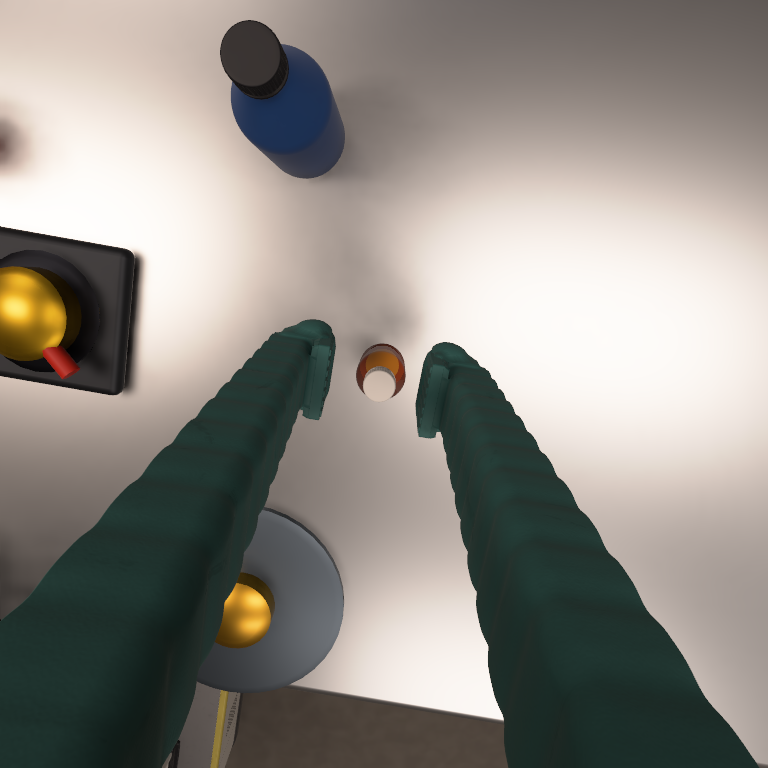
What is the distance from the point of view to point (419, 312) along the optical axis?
1.608 ft

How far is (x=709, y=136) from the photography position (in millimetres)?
457

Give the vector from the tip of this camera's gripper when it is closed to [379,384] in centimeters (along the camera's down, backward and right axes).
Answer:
(0.4, -10.2, 0.1)

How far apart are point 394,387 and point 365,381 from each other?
21 mm

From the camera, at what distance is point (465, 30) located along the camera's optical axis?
0.446 m

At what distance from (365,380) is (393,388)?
2.1cm

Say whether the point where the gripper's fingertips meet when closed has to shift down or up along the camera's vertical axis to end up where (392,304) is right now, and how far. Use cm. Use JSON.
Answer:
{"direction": "up", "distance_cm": 6.6}

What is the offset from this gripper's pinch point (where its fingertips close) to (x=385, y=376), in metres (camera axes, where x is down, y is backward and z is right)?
(-0.002, -0.101, 0.005)

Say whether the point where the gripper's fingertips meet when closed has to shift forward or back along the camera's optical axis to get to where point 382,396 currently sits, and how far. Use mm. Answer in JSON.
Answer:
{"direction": "forward", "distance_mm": 103}

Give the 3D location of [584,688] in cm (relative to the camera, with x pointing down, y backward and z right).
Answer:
(4.3, -7.9, 2.8)

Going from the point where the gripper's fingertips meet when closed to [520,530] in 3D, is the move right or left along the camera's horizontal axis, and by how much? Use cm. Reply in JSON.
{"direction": "right", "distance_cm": 3.4}

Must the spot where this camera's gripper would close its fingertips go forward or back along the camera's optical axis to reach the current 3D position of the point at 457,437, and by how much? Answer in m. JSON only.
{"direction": "back", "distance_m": 0.083}

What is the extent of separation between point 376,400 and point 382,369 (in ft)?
0.076

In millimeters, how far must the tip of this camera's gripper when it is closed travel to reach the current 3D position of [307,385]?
47

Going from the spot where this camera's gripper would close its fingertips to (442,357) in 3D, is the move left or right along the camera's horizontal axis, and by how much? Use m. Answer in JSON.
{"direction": "right", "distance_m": 0.034}

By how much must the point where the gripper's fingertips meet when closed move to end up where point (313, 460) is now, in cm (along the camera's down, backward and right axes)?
(7.5, -21.5, -6.1)

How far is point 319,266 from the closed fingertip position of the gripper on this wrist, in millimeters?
212

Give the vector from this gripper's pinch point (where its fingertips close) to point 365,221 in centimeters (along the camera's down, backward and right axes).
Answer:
(-13.5, -17.3, -1.1)

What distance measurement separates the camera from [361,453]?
1.694ft

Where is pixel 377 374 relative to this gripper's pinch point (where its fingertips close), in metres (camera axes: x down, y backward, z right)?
(-0.003, -0.100, 0.000)
